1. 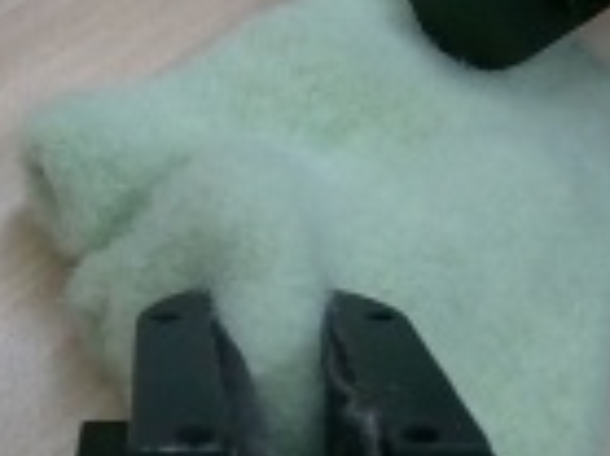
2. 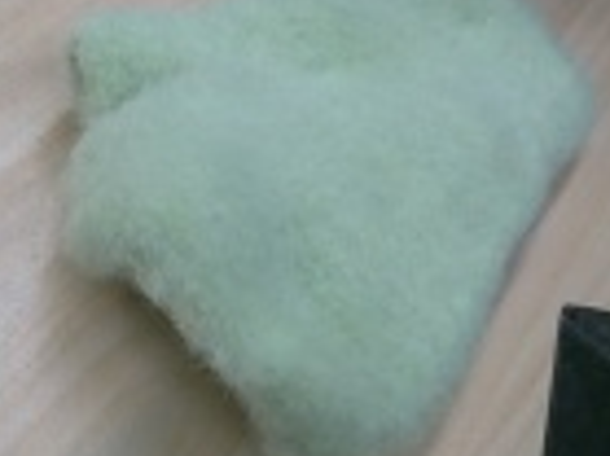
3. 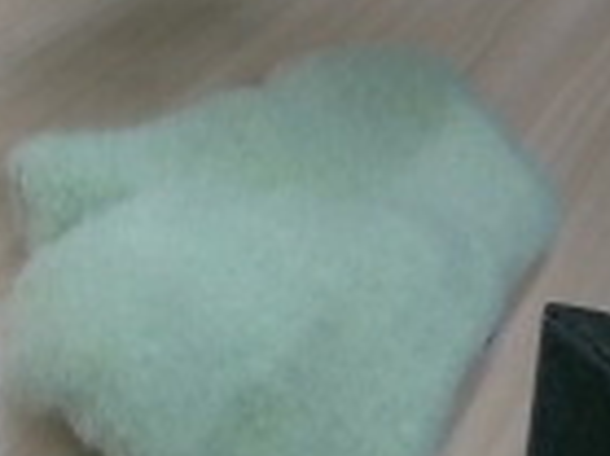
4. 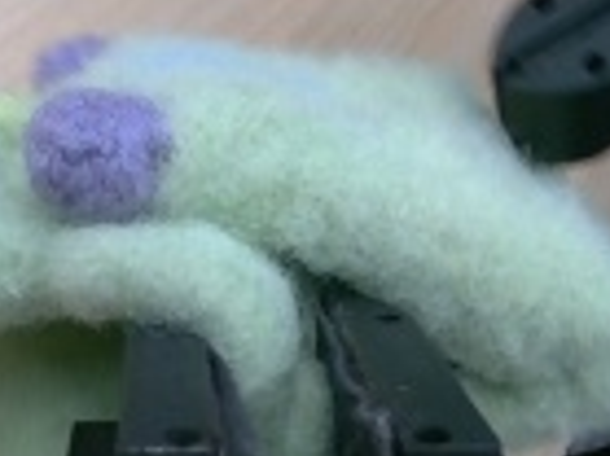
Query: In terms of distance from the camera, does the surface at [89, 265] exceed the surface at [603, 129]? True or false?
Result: False
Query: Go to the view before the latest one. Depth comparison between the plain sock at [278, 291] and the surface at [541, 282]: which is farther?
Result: The surface at [541, 282], by depth.
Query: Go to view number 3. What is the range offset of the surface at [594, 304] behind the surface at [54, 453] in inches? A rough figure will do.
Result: Looks like 2 inches.
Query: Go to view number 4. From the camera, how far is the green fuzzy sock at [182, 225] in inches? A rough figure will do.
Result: Approximately 3 inches.
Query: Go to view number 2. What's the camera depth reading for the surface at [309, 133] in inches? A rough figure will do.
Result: That's 6 inches.
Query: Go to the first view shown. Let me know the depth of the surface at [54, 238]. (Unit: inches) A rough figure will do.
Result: 5 inches or so.
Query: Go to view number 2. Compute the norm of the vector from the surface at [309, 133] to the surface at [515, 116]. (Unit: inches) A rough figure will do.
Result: Roughly 2 inches.
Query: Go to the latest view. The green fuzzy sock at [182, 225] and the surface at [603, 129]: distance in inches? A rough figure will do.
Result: Straight line: 3 inches.
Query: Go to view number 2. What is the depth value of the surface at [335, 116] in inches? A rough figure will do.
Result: 6 inches, roughly.
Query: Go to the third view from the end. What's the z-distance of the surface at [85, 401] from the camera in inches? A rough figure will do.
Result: I'd estimate 6 inches.
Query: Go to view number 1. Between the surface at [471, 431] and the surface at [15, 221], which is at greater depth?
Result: The surface at [15, 221], it's more distant.
